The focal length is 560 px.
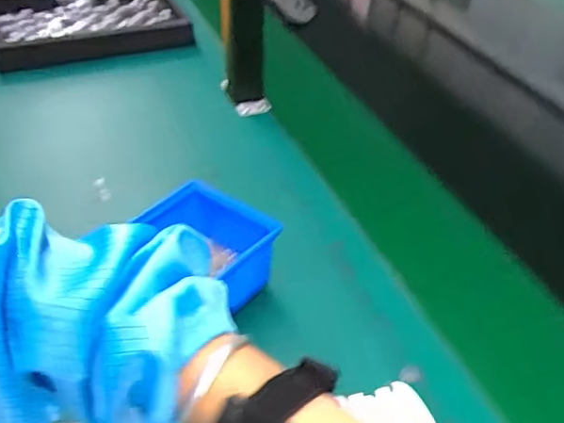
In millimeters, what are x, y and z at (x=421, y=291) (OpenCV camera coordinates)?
(163, 94, 650)

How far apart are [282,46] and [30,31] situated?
454mm

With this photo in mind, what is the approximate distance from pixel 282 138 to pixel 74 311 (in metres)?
0.622

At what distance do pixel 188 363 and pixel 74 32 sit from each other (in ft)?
2.579

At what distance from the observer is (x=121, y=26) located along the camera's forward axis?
88.9cm

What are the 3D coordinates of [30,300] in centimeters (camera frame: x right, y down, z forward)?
(-11.1, 4.0, 25.1)

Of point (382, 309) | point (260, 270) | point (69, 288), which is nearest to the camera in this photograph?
point (69, 288)

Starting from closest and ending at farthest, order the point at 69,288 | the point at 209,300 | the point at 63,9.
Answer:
the point at 69,288 < the point at 209,300 < the point at 63,9

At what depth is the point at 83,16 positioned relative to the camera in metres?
0.948

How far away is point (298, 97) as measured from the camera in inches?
36.58

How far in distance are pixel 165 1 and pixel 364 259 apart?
1.902 ft

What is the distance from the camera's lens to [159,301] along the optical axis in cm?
26.0

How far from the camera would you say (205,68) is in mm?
868

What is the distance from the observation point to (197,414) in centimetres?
25.3

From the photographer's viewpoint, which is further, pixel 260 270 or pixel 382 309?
pixel 382 309

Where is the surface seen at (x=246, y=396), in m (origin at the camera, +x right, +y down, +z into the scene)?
(-0.016, 0.084, 0.250)

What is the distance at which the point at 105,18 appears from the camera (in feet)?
3.074

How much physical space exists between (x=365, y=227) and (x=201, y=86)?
337 mm

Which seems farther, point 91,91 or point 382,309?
point 91,91

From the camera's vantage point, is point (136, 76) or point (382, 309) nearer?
point (382, 309)

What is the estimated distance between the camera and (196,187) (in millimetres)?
523

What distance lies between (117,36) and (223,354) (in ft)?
2.292

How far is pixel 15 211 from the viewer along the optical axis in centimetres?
30.0
